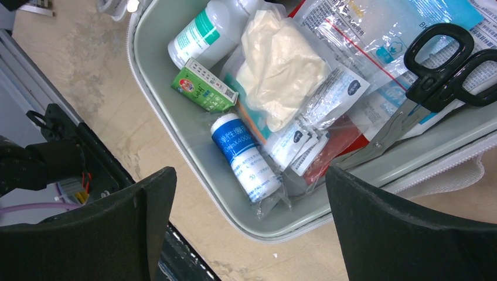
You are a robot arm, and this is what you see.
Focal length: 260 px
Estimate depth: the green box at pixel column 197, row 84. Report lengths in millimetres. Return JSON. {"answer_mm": 234}
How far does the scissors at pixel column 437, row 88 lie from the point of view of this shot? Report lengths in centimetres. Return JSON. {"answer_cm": 16.8}
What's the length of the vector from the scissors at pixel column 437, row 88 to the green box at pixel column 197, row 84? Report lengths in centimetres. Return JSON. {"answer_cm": 18.7}
